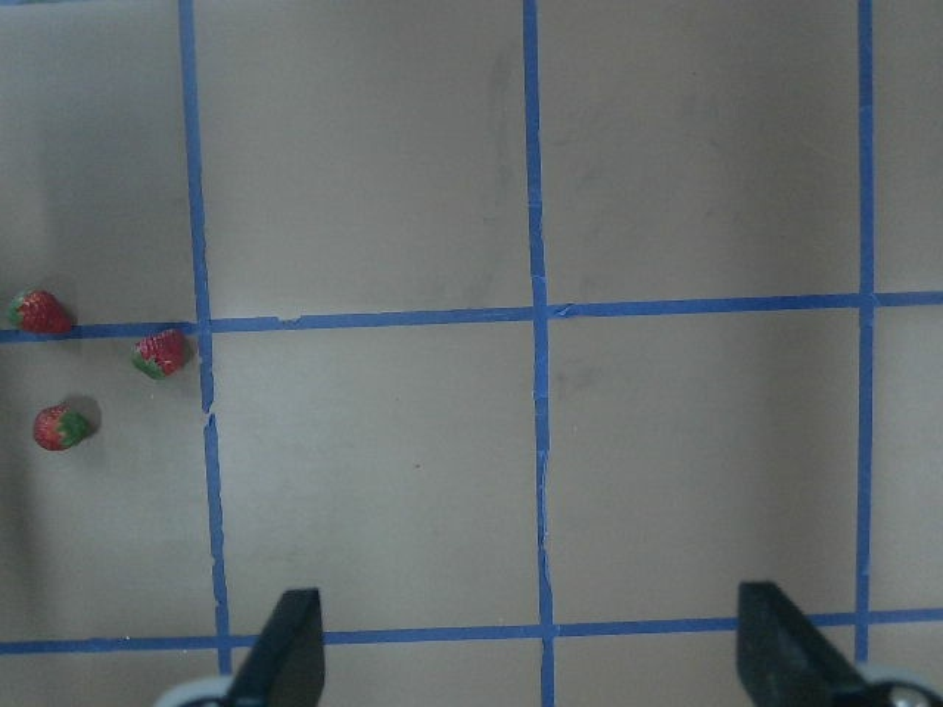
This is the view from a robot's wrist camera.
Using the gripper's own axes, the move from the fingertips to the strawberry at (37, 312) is 0.314m to the left, 0.055m up and 0.311m forward.
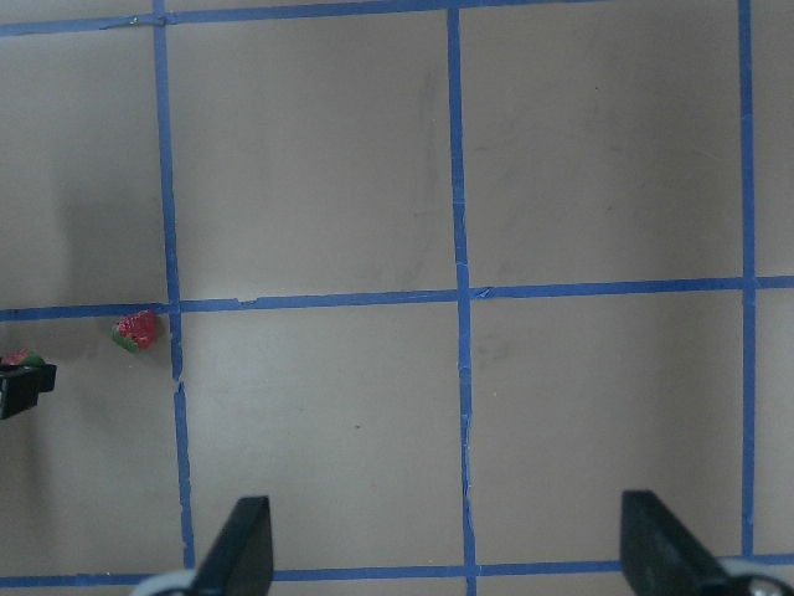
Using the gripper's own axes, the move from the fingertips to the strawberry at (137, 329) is 0.224m to the left, 0.003m up and 0.298m forward.
